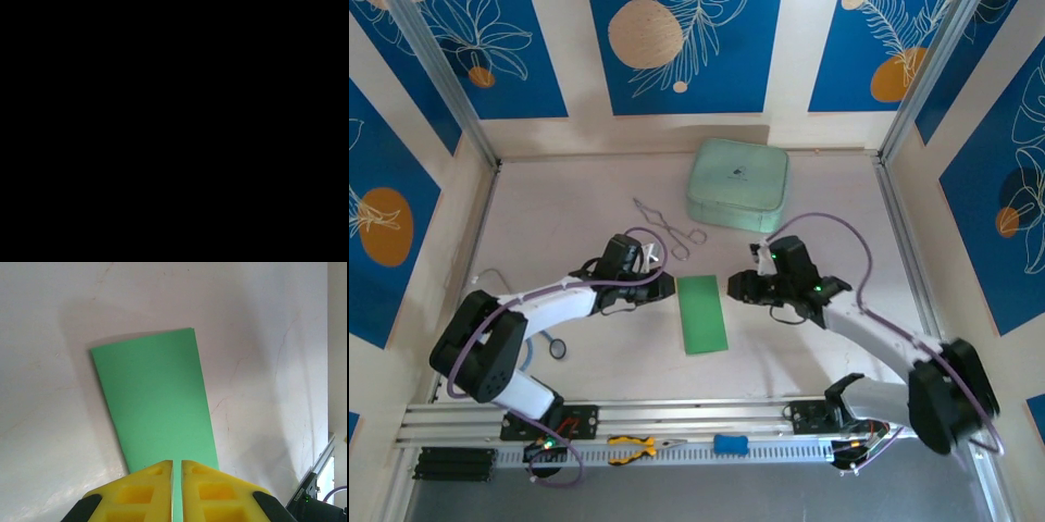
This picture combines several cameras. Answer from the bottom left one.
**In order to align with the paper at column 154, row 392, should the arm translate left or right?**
I'd say left.

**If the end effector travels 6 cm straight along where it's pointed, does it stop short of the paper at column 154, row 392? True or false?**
true

